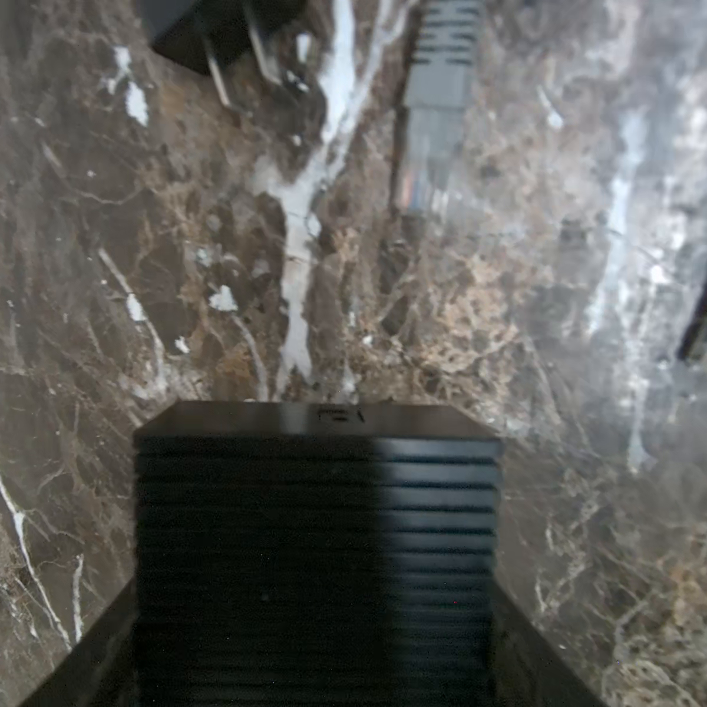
Input: How far does the hand need to go straight ahead to be even with the black plug seen at (200, 33)? [m] No need to be exact. Leave out the unit.
Output: 0.06
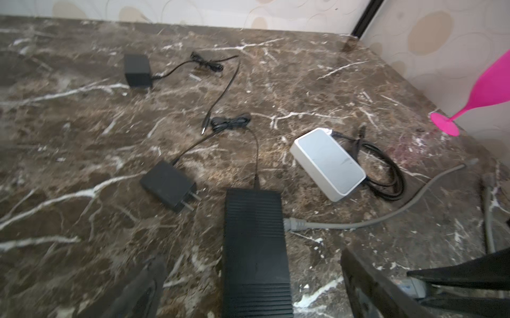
Input: How far does the hand need to go straight ahead to be even with the plug seen at (165, 181)? [m] No need to be exact. Leave out the unit.
Output: 0.10
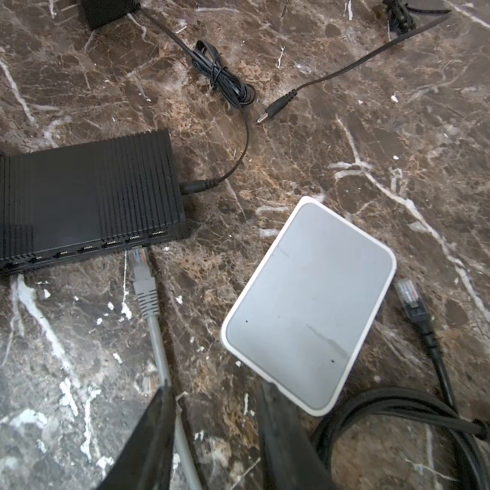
Input: How far does the hand need to go straight ahead to be even with the black power lead seen at (401, 19)? [m] No need to be exact. Leave out the unit.
Output: 0.24
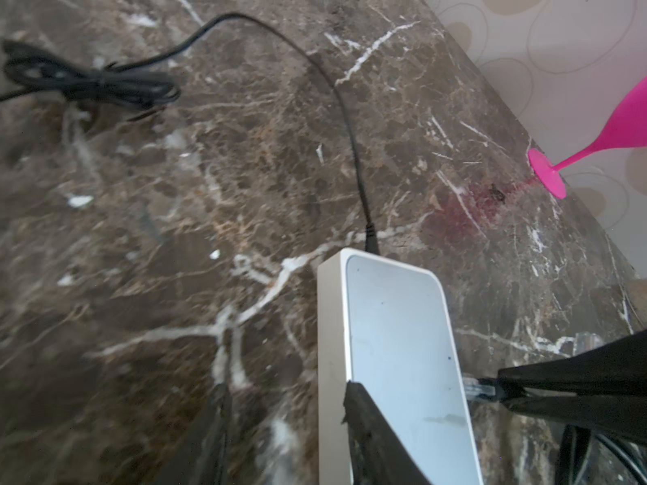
Input: How far does the hand need to go straight ahead to be even with the black power lead seen at (35, 68)? [m] No need to be exact. Leave out the unit.
Output: 0.07
